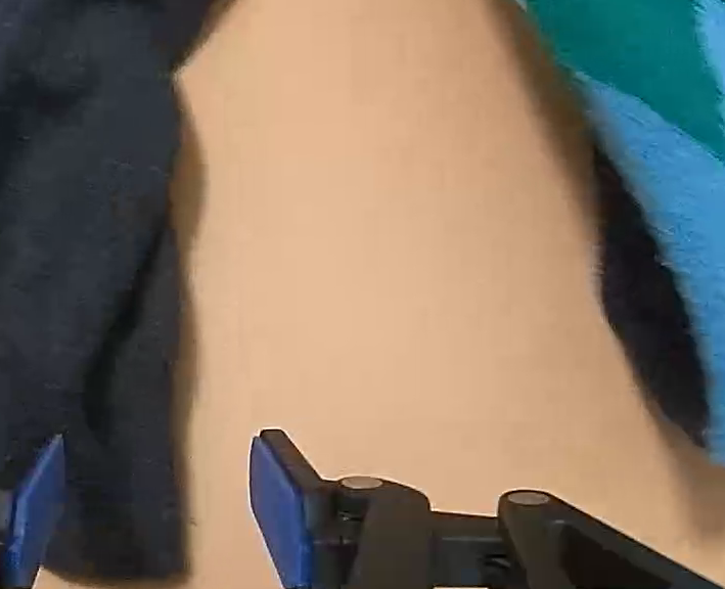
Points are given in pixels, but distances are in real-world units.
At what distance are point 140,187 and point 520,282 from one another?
0.351 feet

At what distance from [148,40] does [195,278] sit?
0.088 m

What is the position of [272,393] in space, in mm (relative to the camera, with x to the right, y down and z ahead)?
(-22, 25, 189)

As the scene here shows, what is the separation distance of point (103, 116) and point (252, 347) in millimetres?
88

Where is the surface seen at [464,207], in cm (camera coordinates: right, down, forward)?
(2.8, -2.4, 20.9)

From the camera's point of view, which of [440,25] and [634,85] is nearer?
[634,85]

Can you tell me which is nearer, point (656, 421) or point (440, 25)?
point (656, 421)

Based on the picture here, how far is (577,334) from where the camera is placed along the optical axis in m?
0.192

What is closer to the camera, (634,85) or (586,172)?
(634,85)

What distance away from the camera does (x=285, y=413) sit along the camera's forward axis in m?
0.187

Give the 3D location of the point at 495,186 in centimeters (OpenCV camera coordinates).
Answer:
(3.8, -2.9, 21.1)

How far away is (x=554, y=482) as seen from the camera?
6.97 inches

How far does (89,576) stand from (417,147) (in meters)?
0.145

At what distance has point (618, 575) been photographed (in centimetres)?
8.2

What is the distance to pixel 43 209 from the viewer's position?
208mm

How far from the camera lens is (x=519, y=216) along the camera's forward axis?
0.679 ft

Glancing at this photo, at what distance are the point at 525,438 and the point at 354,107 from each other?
10.8 centimetres

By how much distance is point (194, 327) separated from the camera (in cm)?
19.8

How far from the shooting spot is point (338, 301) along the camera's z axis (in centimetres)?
19.9

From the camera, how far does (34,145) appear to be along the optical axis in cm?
21.7
